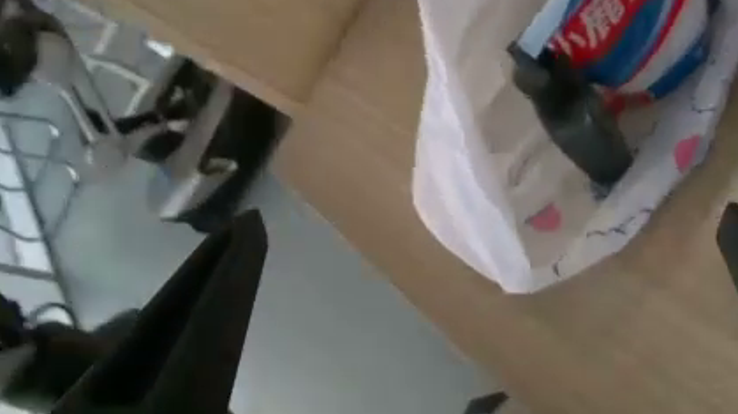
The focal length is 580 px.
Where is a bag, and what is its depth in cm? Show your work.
Pixel: (471, 162)
Edge pixels: (421, 117), (717, 117)
Size in the image = 717 − 421 = 296 px
Real size ≈ 20.9 cm
Distance = focal length × real size / size in the image = 580 × 20.9 / 296 = 41.0 cm
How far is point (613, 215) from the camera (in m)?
0.408
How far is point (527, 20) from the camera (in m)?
0.492
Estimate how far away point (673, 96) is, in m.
0.440
